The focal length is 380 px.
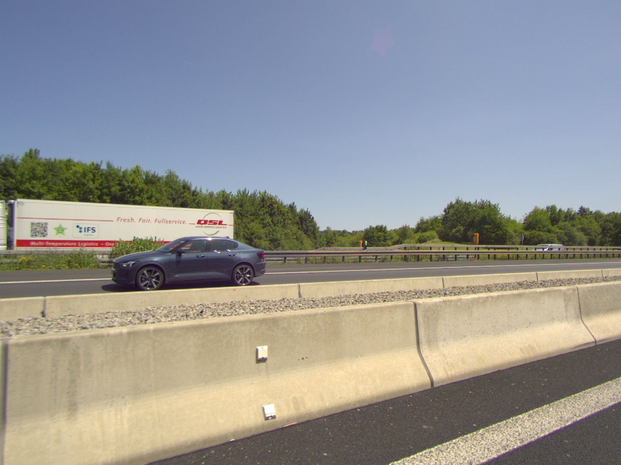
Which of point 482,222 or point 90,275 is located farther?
point 482,222

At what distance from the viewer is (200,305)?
501cm

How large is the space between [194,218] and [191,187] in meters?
32.4

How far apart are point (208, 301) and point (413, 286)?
4166 mm

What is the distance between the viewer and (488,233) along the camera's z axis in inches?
2761

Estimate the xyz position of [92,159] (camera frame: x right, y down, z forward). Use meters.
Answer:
(-28.75, -9.17, 49.13)

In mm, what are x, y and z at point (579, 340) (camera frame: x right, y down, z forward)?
(3839, 1489, 5686)

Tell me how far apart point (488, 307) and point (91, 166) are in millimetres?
54442

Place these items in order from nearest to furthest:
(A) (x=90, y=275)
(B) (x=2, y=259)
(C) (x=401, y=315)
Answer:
(C) (x=401, y=315) < (A) (x=90, y=275) < (B) (x=2, y=259)

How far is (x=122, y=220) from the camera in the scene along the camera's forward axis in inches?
957

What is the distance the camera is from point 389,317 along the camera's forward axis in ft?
12.8

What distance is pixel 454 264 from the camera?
2163 centimetres

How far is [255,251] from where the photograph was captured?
11899 mm

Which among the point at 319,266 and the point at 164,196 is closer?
the point at 319,266

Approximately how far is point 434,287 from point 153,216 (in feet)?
73.2

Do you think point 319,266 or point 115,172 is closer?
point 319,266

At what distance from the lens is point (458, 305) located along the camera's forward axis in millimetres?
4488

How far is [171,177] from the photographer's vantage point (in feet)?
188

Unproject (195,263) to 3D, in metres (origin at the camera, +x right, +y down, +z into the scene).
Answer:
(-3.34, 0.87, 10.90)

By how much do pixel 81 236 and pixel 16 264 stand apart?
307 inches

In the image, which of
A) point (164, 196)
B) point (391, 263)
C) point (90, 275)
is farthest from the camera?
point (164, 196)

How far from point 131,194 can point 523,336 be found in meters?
52.3

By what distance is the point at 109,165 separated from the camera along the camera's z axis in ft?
158
